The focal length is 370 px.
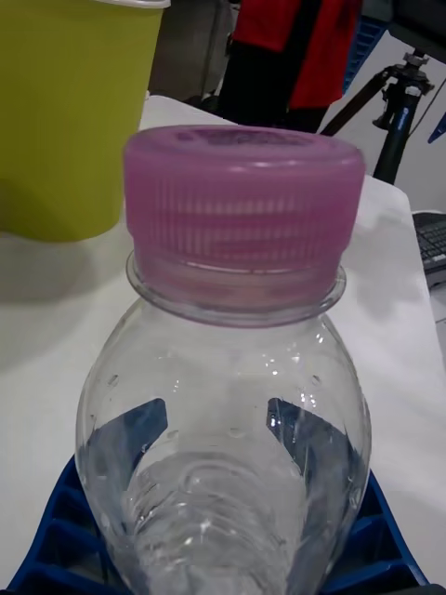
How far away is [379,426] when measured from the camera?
0.338 meters

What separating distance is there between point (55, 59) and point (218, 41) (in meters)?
2.752

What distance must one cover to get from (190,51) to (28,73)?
2.720 metres

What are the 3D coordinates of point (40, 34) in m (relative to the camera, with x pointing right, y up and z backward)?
(-0.126, 0.183, -0.251)

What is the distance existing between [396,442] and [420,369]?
0.362 ft

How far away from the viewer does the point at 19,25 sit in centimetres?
24.5

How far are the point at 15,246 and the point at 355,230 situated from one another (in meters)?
0.489

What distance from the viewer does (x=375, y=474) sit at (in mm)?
302

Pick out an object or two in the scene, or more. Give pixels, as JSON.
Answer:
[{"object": "pink cap", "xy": [243, 204]}]

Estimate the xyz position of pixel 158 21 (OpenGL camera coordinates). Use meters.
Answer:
(-0.053, 0.233, -0.304)

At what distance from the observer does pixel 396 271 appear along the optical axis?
0.537 m

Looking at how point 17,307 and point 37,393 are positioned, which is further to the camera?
point 17,307

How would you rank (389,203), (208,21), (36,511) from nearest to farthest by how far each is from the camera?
(36,511), (389,203), (208,21)

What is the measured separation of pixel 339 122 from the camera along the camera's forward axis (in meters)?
1.200

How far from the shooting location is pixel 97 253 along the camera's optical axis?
404mm

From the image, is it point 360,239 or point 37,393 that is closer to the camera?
point 37,393

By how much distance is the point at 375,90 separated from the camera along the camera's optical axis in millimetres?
1082

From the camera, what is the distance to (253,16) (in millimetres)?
1255
